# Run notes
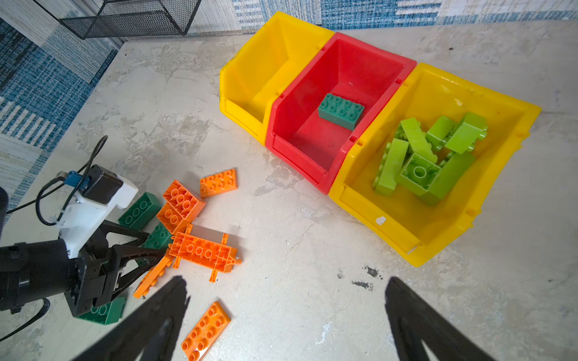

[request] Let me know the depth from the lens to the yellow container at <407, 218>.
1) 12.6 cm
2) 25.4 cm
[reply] 2)
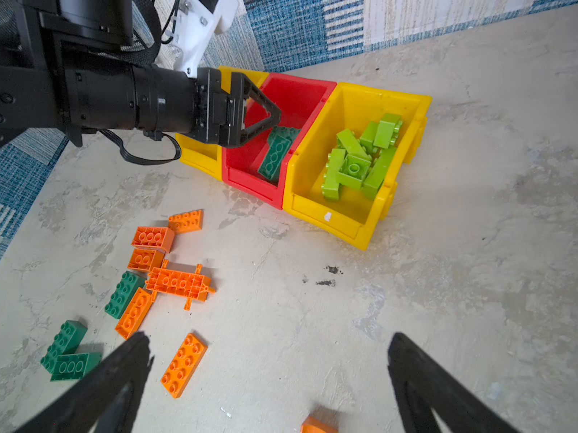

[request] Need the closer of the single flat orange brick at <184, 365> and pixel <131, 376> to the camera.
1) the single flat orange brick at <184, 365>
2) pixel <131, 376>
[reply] 2)
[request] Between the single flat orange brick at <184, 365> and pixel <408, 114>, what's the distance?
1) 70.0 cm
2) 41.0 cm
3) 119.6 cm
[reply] 2)
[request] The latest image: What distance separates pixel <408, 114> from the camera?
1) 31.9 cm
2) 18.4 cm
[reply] 1)
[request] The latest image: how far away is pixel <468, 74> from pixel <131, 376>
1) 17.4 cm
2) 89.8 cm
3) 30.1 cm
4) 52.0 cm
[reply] 4)
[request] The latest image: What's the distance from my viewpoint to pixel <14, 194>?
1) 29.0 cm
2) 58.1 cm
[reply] 2)
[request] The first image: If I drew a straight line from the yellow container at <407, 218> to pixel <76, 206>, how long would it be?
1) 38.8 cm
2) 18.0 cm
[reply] 1)
